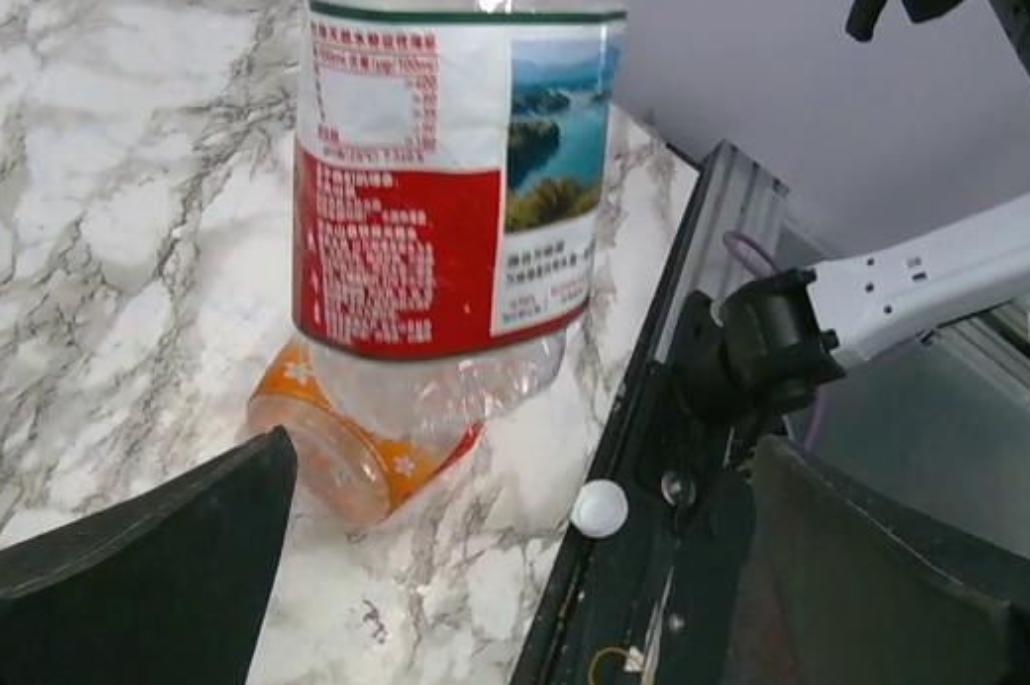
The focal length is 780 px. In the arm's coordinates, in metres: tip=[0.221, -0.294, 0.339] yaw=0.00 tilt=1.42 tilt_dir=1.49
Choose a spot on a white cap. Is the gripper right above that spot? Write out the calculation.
White cap: pixel (601, 507)
Where the gripper would land: (234, 669)
Offset right in the picture ≈ 0.219 m
Offset up in the picture ≈ 0.121 m
Picture right, in the arm's axes = (cos(yaw), sin(yaw)) = (cos(0.00), sin(0.00)) = (1.000, 0.000)
Picture up, in the arm's axes = (-sin(yaw), cos(yaw)) = (0.000, 1.000)
Move = offset right × picture right + offset up × picture up = 0.219 × (1.000, 0.000) + 0.121 × (0.000, 1.000) = (0.219, 0.121) m
Goal = tip + move = (0.221, -0.294) + (0.219, 0.121) = (0.440, -0.173) m
Distance to move = √(0.219² + 0.121²) = 0.250 m
Lined up (within 0.02 m)? 0.250 ≥ 0.02, so no
